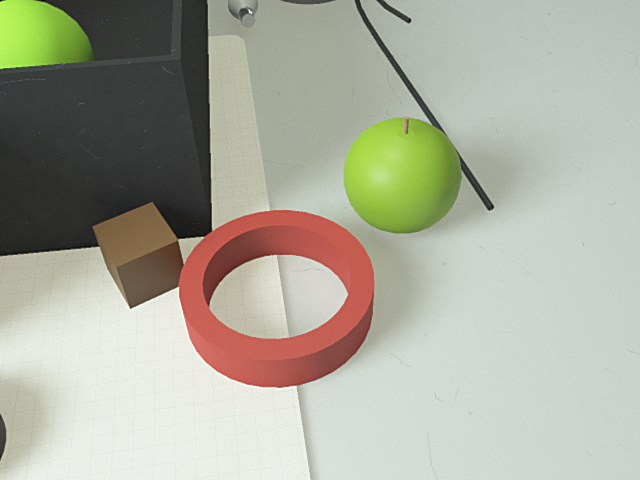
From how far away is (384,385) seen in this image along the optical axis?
35.8 centimetres

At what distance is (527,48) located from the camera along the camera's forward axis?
562 millimetres

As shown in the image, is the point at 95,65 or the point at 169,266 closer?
the point at 95,65

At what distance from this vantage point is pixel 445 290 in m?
0.398

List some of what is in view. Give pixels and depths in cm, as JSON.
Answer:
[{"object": "block", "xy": [140, 254], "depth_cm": 37.1}]

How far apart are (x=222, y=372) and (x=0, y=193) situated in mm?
154

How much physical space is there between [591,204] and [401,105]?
15.0 cm

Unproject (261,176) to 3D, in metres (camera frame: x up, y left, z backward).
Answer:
(0.041, 0.037, -0.462)

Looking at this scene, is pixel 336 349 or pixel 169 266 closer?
pixel 336 349

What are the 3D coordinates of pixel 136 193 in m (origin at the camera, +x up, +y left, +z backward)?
(0.025, 0.100, -0.396)

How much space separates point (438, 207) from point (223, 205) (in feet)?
0.437

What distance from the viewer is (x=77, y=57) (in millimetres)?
400

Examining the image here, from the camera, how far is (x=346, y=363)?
1.204ft

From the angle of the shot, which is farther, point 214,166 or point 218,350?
point 214,166

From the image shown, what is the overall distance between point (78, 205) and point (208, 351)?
4.56 inches

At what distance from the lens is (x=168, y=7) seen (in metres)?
0.605

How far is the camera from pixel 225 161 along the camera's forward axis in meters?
0.473

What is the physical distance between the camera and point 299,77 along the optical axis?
54.1 cm
